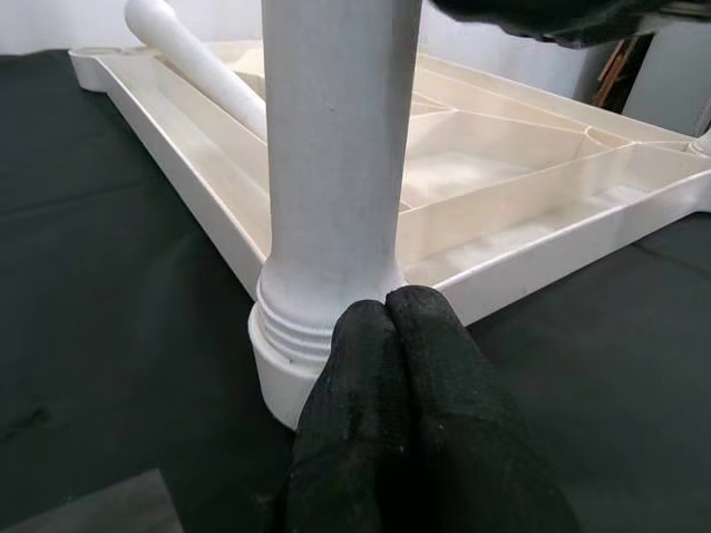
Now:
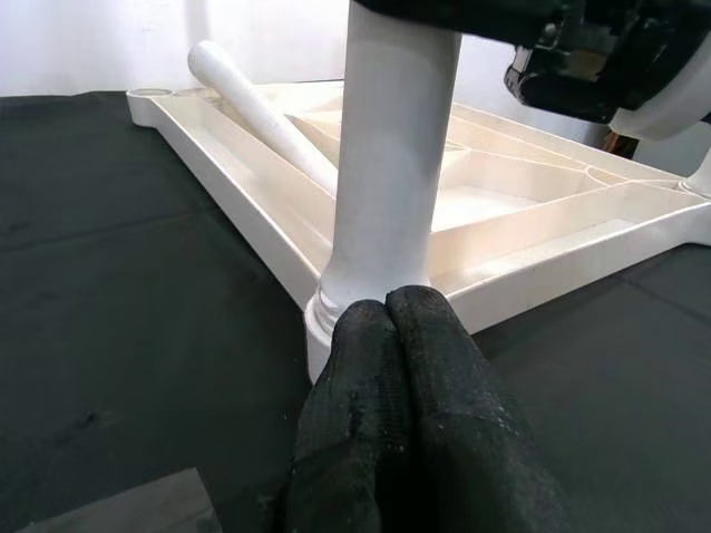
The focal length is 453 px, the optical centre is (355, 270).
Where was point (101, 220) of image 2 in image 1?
[54, 191]
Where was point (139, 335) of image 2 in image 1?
[94, 317]
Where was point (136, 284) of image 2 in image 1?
[91, 261]
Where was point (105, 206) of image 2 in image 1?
[58, 176]
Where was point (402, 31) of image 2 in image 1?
out of view
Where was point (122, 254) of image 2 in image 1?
[76, 228]
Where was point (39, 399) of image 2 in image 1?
out of view
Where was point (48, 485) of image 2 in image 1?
out of view
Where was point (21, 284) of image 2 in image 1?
out of view
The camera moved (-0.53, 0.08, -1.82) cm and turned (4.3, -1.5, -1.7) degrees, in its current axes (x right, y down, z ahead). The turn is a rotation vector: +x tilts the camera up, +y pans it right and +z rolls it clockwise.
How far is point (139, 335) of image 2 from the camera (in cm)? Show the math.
Match in image 1: (94, 317)
Lens distortion: small
With the camera's turn undone = (94, 317) rotated by (-4.3, 1.5, 1.7) degrees = (105, 343)
Disparity in x = 105 - 139 = -34 px
Pixels from centre = 105 - 355 = -250 px
Depth = (focal length × move right - pixels from centre × move ahead) / disparity = (453 × (-0.53) - (-250) × (-1.82)) / (-34) = (-240.09 - 455) / (-34) = -695.09 / (-34) = 20.4 cm
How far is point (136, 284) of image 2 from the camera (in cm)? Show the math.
Match in image 1: (91, 261)
Lens distortion: small
With the camera's turn undone = (91, 261) rotated by (-4.3, 1.5, 1.7) degrees = (106, 287)
Disparity in x = 106 - 136 = -30 px
Pixels from centre = 106 - 355 = -249 px
Depth = (focal length × move right - pixels from centre × move ahead) / disparity = (453 × (-0.53) - (-249) × (-1.82)) / (-30) = (-240.09 - 453.18) / (-30) = -693.27 / (-30) = 23.1 cm
